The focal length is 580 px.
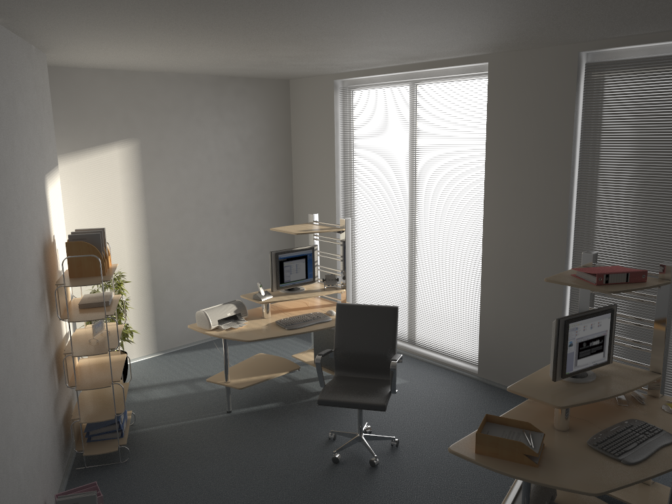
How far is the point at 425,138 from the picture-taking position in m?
5.89

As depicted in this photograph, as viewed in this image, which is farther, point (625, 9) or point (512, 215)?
point (512, 215)

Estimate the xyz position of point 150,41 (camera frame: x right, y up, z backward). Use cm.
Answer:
(-128, 145, -401)

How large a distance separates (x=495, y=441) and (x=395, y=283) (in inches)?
143

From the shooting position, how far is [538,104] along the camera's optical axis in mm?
4753

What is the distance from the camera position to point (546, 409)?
3.43 metres

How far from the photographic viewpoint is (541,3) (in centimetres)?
301

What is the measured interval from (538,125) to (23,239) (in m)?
3.88

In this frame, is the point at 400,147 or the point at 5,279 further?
the point at 400,147

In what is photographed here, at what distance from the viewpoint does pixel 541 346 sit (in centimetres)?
506

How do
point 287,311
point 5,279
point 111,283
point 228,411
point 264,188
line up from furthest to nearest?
point 264,188 → point 111,283 → point 287,311 → point 228,411 → point 5,279

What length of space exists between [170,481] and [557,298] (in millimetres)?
3346

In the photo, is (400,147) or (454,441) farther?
(400,147)

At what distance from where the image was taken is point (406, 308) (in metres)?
6.26

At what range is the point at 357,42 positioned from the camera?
424cm

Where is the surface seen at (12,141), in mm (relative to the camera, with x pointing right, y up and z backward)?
(-1888, 645, -3393)

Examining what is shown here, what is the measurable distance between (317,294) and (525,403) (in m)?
2.36

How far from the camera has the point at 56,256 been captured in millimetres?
4377

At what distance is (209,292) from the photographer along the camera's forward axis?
22.0 feet

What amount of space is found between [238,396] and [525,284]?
109 inches

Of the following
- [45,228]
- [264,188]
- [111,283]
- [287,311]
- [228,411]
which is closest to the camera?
[45,228]

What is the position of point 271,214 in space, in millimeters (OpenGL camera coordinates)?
(-795, 456, -7157)

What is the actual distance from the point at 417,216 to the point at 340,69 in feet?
5.66
